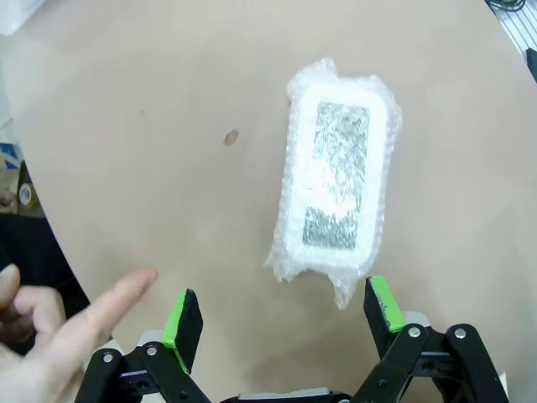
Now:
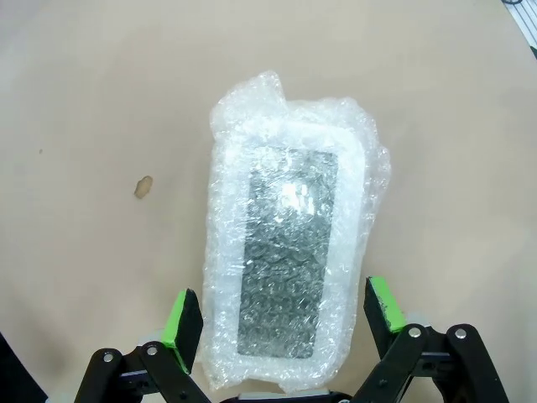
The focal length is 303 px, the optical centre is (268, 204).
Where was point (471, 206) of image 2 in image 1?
[468, 163]
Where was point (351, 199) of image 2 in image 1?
[378, 137]
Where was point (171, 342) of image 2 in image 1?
on the gripper
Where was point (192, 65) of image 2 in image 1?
[268, 56]
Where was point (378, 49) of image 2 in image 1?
[396, 50]
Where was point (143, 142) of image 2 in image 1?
[232, 107]
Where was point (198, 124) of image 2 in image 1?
[273, 96]
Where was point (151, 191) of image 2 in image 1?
[237, 141]
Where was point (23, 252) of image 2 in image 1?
[116, 191]
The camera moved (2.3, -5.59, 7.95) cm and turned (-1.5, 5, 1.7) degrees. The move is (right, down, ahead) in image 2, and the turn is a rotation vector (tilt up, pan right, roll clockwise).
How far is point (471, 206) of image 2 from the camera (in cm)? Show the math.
Match in image 1: (468, 163)
Lens distortion: too large to triangulate
Estimated depth ≈ 19.5 cm
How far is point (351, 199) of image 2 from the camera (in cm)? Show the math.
Match in image 1: (378, 137)
Lens distortion: too large to triangulate
Estimated depth ≈ 14.2 cm
